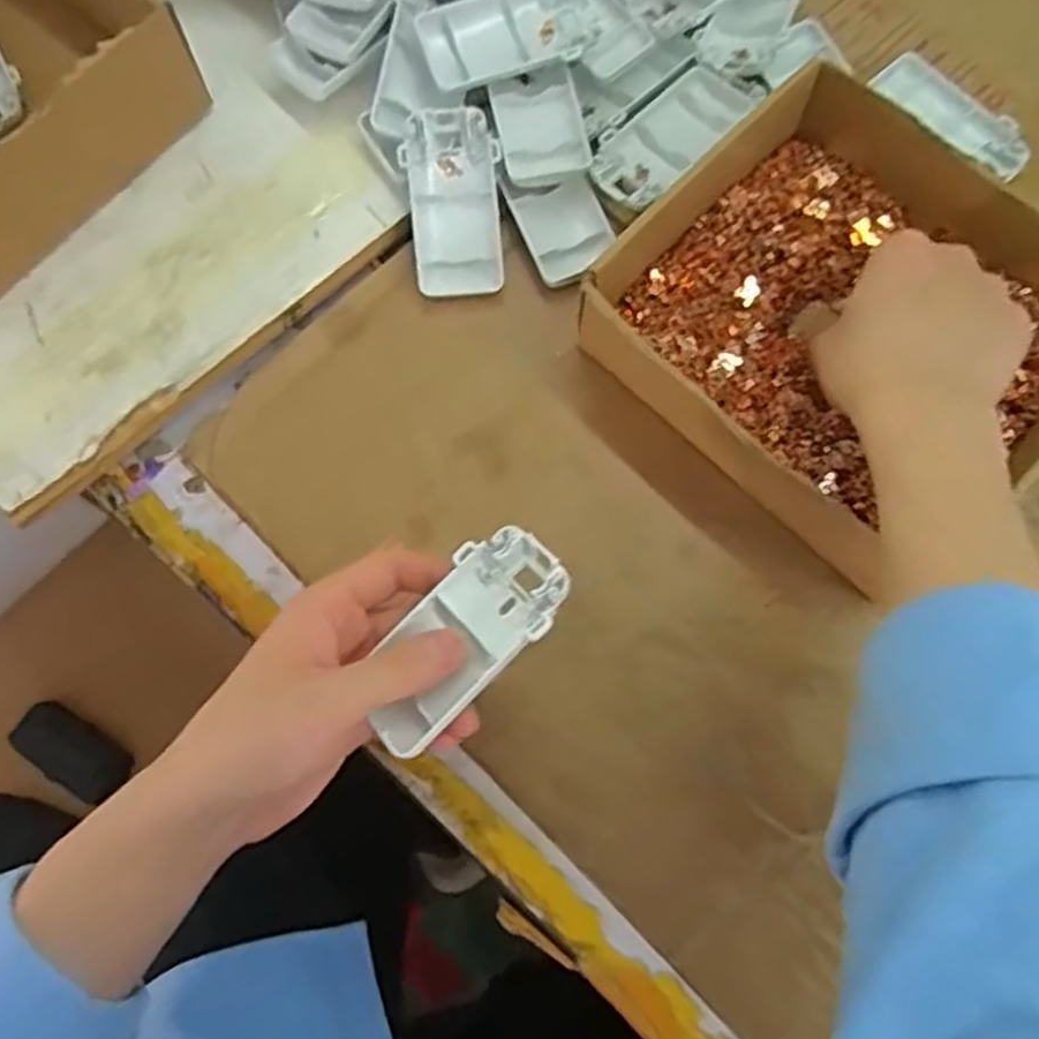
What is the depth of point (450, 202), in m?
0.466
